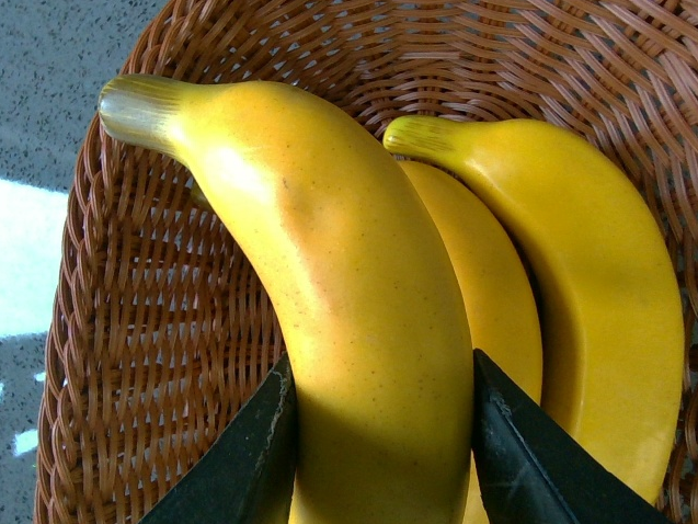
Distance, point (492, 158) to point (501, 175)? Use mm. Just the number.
7

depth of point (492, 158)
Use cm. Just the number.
14.1

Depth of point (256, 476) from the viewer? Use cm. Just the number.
6.5

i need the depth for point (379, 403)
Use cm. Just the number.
7.6

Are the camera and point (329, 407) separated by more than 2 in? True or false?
True

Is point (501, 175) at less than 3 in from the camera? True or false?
False

